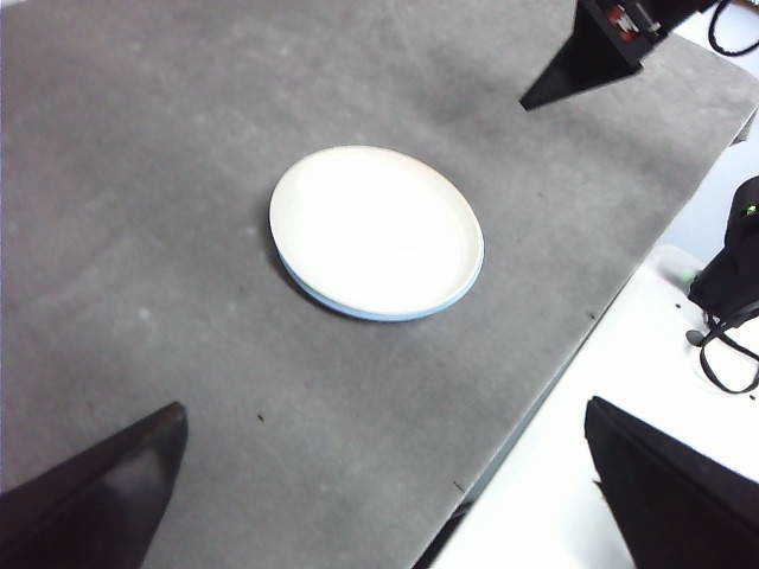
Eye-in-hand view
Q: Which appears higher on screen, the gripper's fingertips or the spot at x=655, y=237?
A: The spot at x=655, y=237.
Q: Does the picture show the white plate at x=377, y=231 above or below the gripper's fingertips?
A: Above.
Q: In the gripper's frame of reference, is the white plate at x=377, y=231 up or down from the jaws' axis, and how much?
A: Down by 2.5 in.
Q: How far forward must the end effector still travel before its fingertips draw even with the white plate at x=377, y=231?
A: Around 16.1 in.
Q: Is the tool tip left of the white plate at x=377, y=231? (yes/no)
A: No.
